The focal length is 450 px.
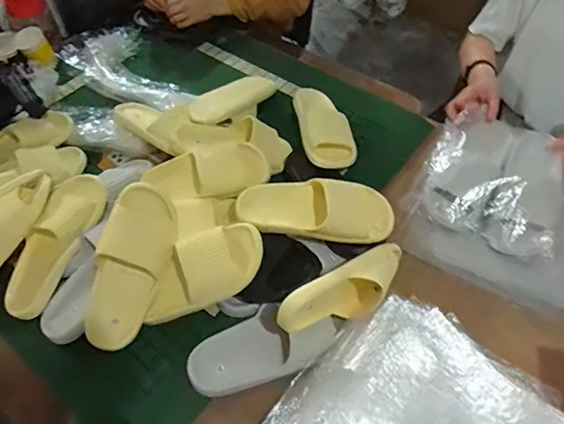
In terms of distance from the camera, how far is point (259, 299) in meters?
0.721

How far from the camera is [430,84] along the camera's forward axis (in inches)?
88.43

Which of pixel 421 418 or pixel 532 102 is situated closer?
pixel 421 418

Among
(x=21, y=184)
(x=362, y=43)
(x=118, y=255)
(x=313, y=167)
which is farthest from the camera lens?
(x=362, y=43)

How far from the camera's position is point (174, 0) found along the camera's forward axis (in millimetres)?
1063

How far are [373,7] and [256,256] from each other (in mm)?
1716

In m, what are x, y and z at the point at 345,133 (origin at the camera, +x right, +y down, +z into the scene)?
(0.128, -0.159, 0.914)

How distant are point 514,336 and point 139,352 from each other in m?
0.592

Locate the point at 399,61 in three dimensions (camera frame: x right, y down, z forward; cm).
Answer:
(58.1, -74.1, 222.4)

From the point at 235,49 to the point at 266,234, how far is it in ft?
2.134

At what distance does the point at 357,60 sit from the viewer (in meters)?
2.262

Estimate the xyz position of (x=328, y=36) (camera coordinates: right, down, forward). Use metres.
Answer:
(0.232, -0.867, 2.229)

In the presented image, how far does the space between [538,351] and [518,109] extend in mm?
571

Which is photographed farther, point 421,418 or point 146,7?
point 146,7

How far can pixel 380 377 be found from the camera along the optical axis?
614mm

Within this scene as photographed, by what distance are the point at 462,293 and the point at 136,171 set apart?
0.618 metres

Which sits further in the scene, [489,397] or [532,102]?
[532,102]

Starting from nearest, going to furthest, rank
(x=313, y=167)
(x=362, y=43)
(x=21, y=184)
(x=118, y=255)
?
(x=118, y=255) → (x=21, y=184) → (x=313, y=167) → (x=362, y=43)

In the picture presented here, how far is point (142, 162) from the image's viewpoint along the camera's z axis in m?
0.878

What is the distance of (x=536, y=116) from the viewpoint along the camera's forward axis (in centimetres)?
101.6

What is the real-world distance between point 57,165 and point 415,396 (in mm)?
766

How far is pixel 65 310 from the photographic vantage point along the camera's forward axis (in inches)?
27.41

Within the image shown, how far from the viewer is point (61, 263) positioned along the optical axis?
71.7cm
